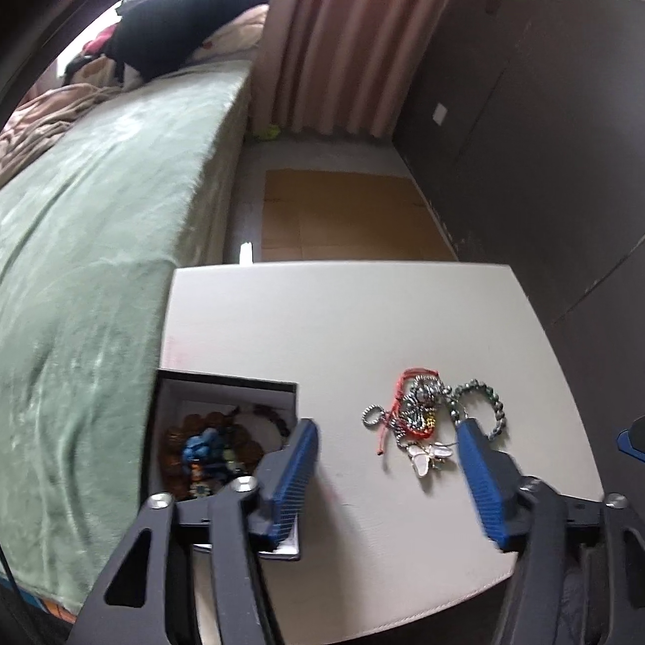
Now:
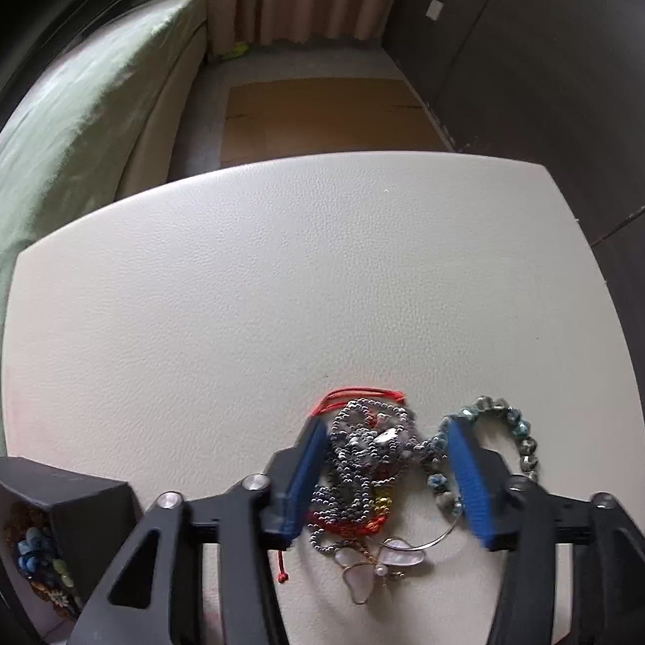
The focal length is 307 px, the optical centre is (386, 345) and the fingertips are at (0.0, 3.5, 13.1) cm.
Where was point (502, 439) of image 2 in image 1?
[485, 403]
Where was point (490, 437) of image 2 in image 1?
[479, 401]
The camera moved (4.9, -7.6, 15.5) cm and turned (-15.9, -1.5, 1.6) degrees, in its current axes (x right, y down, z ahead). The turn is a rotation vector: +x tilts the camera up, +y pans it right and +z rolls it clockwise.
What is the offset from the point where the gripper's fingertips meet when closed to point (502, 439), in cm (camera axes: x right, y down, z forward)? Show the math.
Match in image 1: (485, 403)
Lens distortion: large, but it has little effect on this depth
Corrected for the turn = (485, 403) rotated by (15.9, 1.5, -1.6) degrees = (493, 314)
Parallax in y = 314 - 439 = -125 px
Pixels from centre = 314 - 345 = -31 px
Depth = (focal length * move down - pixels from centre * move ahead) / parallax = (307 * (-7.6) - (-31) * 15.5) / (-125) = (-2333.2 - (-480.5)) / (-125) = -1852.7 / (-125) = 14.8 cm
Right of the camera: about 6.1 cm
Down from the camera: about 4.9 cm
Offset = (right, down, depth) - fingertips = (6.1, 4.9, 14.8) - (0.0, 3.5, 13.1) = (6.1, 1.4, 1.7) cm
Is that point where the fingertips would close? no
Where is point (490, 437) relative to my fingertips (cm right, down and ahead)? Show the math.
Match in image 1: (479, 401)
Lens distortion: small
Corrected for the turn = (479, 401) rotated by (15.9, 1.5, -1.6) degrees = (487, 312)
Parallax in y = 312 - 437 = -125 px
Pixels from centre = 312 - 345 = -33 px
Depth = (focal length * move down - pixels from centre * move ahead) / parallax = (307 * (-7.6) - (-33) * 15.5) / (-125) = (-2333.2 - (-511.5)) / (-125) = -1821.7 / (-125) = 14.6 cm
Right of the camera: about 5.4 cm
Down from the camera: about 4.7 cm
Offset = (right, down, depth) - fingertips = (5.4, 4.7, 14.6) - (0.0, 3.5, 13.1) = (5.4, 1.2, 1.5) cm
Is that point where the fingertips would close? no
